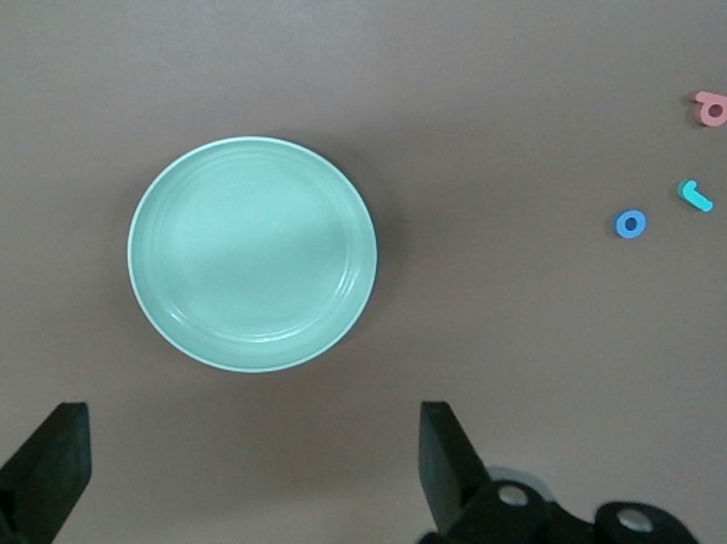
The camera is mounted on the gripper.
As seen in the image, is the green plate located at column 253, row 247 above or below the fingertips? Above.
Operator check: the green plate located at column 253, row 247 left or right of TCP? Left.
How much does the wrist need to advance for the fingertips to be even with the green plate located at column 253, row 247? 305 mm.
